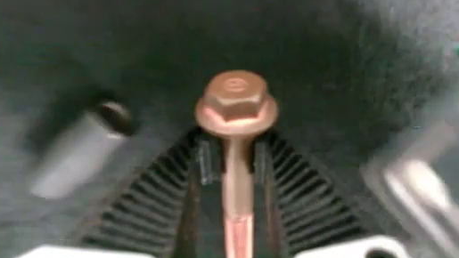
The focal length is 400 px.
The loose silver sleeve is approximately 1.9 centimetres in width.
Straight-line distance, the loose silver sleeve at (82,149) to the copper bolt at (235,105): 6.6 centimetres.
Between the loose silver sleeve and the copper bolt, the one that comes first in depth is the copper bolt.
